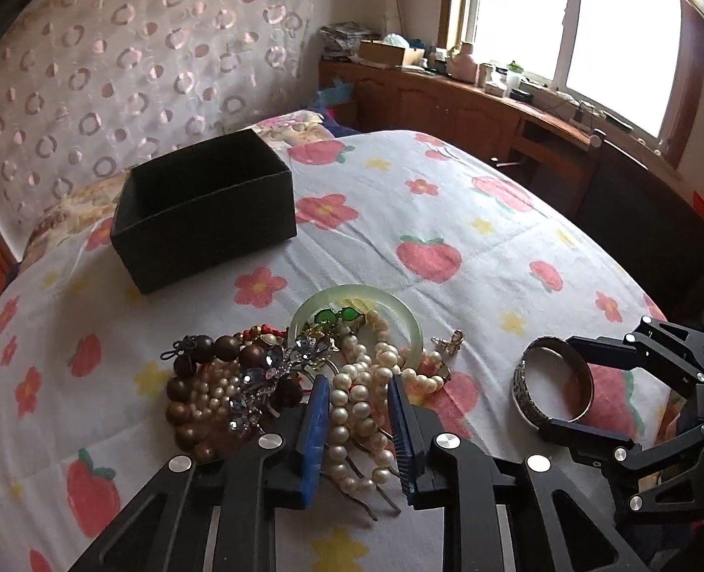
Prompt: In this image, which is closer: the crystal brooch located at [266, 373] or the open black box located at [202, 221]?
a: the crystal brooch
b: the open black box
Response: a

Prompt: What's the distance between the open black box located at [202, 221] and the wooden sideboard located at [458, 109]?
a: 150 in
b: 245 in
c: 56 in
d: 91 in
Response: c

Prompt: Looking at this photo, what's the depth of pixel [439, 88]?
a: 222 in
b: 47 in
c: 480 in
d: 102 in
Response: b

Prompt: Say how far the crystal brooch located at [266, 373] is from pixel [194, 134].
a: 44 in
b: 81 in
c: 24 in
Response: b

Prompt: Camera-wise, the wooden sideboard located at [458, 109] or pixel [506, 191], which is closer?
a: the wooden sideboard located at [458, 109]
b: pixel [506, 191]
Response: b

Prompt: Depth ordering question: pixel [482, 442] in front of pixel [465, 360] relative to the camera?
a: Yes
b: No
Response: a

Prompt: which of pixel [597, 258] and pixel [194, 134] does the camera see from farther away
a: pixel [597, 258]
b: pixel [194, 134]
Response: b

